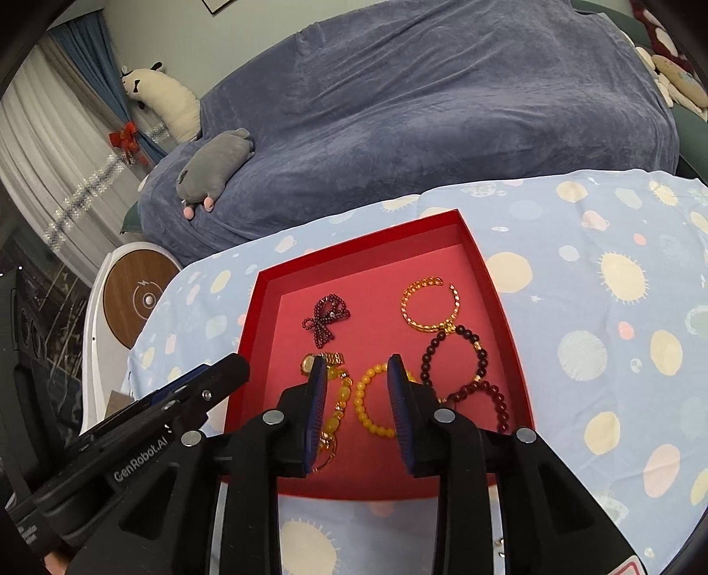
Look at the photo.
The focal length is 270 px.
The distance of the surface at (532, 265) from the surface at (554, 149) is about 62.3 centimeters.
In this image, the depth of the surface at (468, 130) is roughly 60.1 centimeters.
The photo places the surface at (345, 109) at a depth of 91.3 centimeters.
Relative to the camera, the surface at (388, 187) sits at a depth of 75.2 centimeters.
